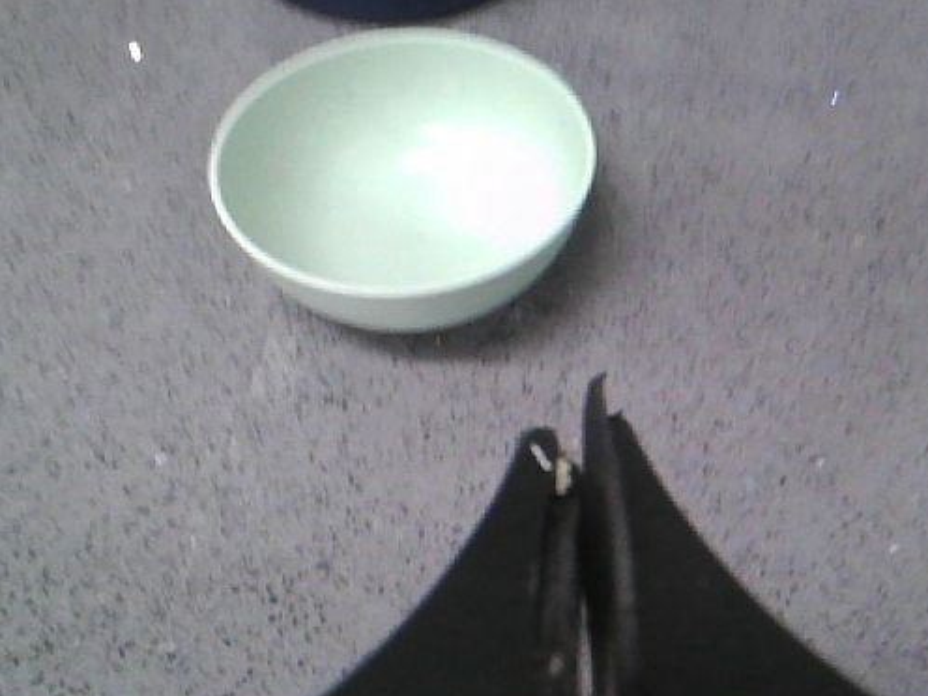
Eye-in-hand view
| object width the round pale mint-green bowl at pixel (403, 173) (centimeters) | 13 |
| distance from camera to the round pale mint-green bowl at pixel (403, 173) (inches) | 15 |
